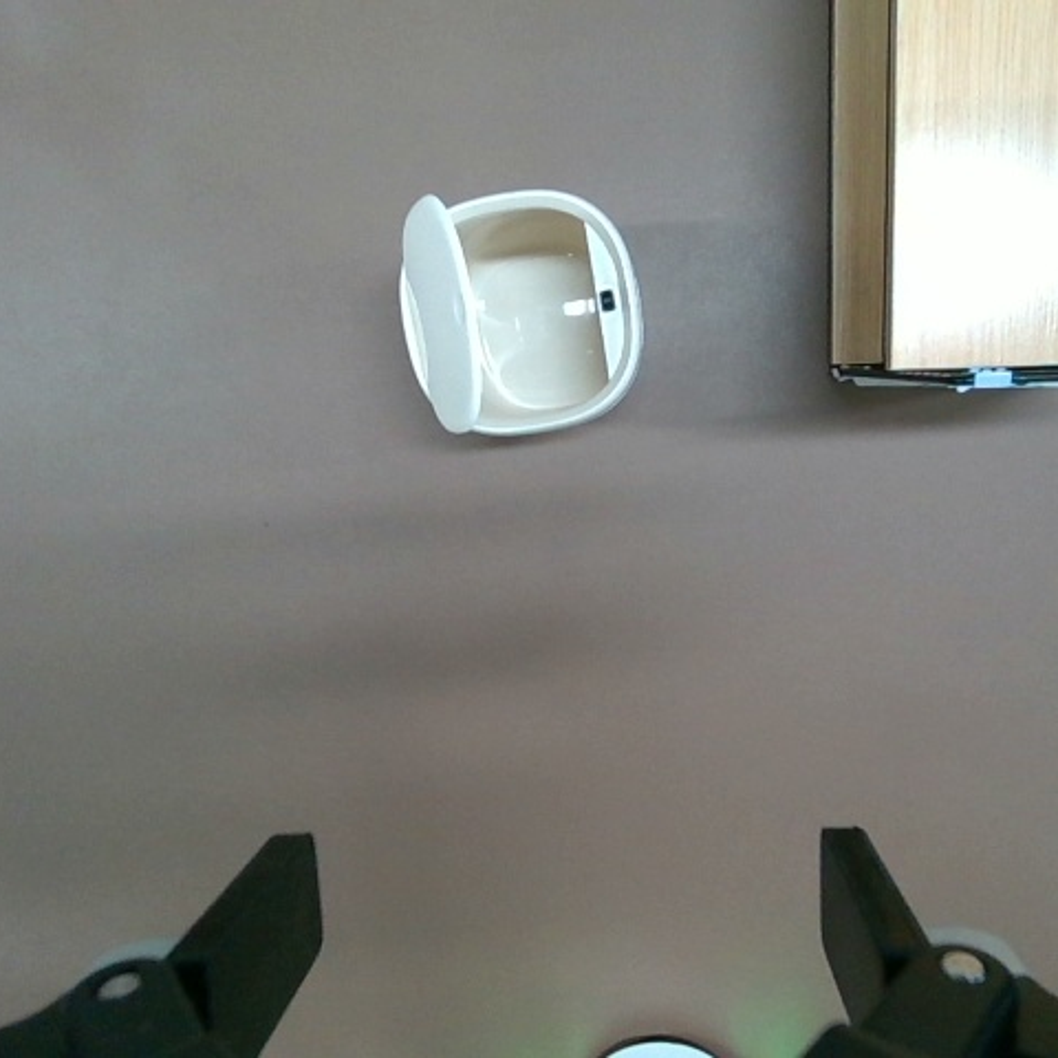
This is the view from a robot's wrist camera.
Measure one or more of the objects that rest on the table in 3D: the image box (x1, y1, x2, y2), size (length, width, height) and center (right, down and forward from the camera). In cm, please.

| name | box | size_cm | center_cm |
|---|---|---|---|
| white plastic container | [399, 190, 644, 436] | [13.0, 12.8, 23.6] | [-0.2, -12.2, 49.3] |

